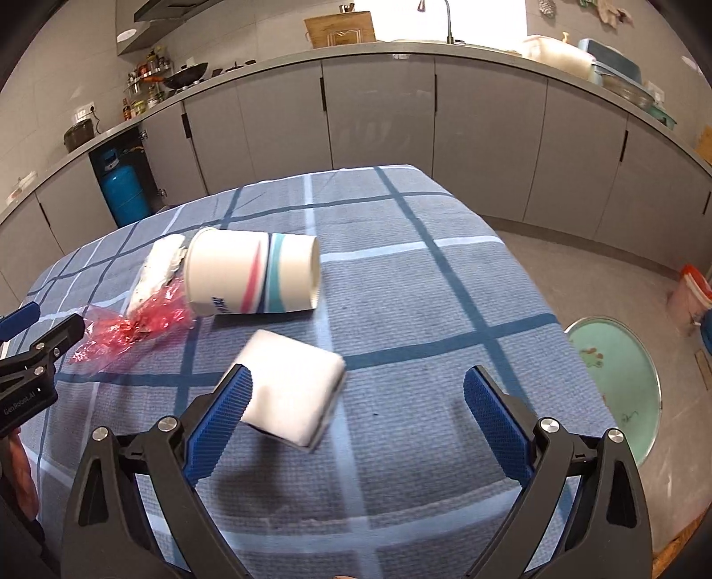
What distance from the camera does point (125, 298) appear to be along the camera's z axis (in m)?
0.22

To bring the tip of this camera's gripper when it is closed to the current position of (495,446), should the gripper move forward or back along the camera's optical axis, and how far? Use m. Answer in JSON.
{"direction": "back", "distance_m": 0.049}

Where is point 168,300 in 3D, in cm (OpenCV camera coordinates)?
(-14.0, 0.6, 17.0)

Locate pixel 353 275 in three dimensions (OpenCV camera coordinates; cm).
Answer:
(-0.3, -1.4, 22.0)

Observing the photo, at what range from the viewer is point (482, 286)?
7.91 inches

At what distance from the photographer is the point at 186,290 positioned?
0.16 m

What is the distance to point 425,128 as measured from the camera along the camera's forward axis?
87.8 cm

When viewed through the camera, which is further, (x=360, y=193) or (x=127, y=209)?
(x=127, y=209)

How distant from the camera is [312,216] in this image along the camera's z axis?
0.29 metres

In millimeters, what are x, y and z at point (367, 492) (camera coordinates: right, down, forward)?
(5, 97, 108)

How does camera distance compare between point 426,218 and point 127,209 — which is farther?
point 127,209

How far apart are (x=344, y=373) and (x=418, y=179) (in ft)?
0.98

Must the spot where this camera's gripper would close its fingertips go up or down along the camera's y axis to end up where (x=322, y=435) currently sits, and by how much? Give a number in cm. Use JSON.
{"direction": "down", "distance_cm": 4.0}

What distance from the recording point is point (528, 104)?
66.6cm

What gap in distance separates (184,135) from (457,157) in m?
1.38

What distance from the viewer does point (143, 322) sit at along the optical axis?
0.16m

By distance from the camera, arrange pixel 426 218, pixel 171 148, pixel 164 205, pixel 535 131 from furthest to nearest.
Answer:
pixel 164 205 → pixel 171 148 → pixel 535 131 → pixel 426 218

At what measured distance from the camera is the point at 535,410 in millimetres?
125

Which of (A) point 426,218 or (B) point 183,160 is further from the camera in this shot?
(B) point 183,160

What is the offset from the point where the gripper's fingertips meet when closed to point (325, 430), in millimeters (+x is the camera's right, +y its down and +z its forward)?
(-18, 38, 6)

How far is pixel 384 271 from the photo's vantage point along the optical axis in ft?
0.72

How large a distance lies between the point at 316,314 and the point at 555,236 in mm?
1265

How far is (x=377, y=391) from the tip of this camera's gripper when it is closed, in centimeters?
3.1

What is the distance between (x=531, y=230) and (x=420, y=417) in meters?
1.21

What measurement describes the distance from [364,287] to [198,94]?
1447 millimetres

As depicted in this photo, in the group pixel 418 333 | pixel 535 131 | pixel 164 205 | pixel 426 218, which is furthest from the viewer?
pixel 164 205

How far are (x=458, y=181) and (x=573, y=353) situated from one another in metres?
1.01
